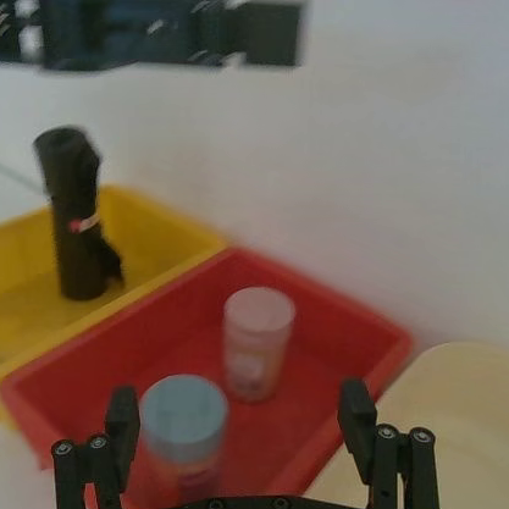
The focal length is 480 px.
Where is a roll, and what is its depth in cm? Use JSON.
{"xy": [75, 208], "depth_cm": 40.4}
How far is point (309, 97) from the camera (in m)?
0.36
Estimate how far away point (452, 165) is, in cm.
31.6
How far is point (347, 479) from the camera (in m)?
0.29
